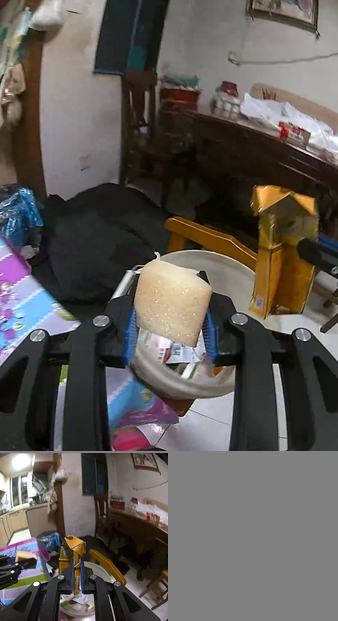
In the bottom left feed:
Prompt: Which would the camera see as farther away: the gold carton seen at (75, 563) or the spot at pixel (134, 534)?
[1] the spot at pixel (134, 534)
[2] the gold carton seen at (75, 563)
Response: [1] the spot at pixel (134, 534)

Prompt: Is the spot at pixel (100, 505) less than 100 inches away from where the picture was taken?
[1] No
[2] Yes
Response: [2] Yes

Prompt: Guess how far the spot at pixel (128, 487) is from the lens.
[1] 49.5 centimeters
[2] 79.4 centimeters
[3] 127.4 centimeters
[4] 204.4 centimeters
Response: [3] 127.4 centimeters

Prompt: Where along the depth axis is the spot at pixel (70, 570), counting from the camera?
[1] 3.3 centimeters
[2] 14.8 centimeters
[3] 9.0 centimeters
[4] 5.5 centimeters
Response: [3] 9.0 centimeters

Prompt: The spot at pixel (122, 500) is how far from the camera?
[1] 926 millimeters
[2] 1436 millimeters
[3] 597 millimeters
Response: [2] 1436 millimeters

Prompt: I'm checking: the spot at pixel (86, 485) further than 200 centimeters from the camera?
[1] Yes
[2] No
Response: [2] No

